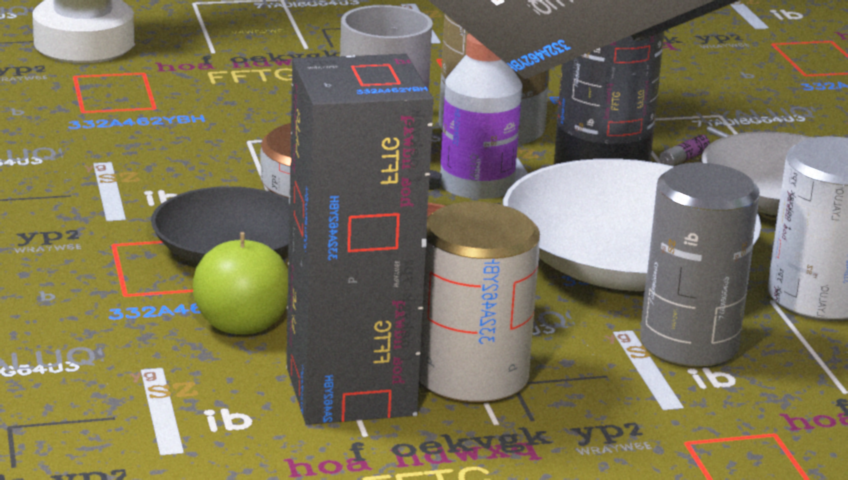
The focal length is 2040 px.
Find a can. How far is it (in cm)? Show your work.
Location: (699, 264)
Edge pixels: (684, 366), (711, 163)
Size in the image = sqrt((711 - 684)**2 + (366 - 163)**2) = 205 px
Physical size ~ 13.4 cm
Distance = focal length * physical size / size in the image = 2040 * 13.4 / 205 = 133.3 cm
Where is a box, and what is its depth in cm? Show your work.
Location: (357, 235)
Edge pixels: (356, 420), (363, 55)
Size in the image = sqrt((363 - 356)**2 + (420 - 55)**2) = 365 px
Physical size ~ 22.5 cm
Distance = focal length * physical size / size in the image = 2040 * 22.5 / 365 = 125.8 cm
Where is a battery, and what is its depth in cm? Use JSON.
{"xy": [684, 151], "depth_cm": 162.5}
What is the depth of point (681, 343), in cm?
133.0
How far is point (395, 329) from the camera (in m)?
1.240
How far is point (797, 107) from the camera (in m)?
1.748
